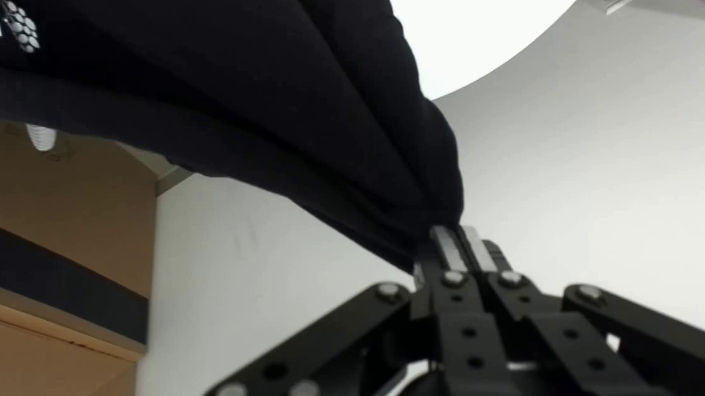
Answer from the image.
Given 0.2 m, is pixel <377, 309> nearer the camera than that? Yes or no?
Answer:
yes
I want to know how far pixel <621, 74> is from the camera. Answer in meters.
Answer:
about 1.016 m
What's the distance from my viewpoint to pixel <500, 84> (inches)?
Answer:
about 45.7 in
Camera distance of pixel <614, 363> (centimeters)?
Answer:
about 8.8 cm
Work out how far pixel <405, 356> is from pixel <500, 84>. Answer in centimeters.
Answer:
about 114.8 cm
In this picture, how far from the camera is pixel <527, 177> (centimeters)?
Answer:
about 100.2 cm
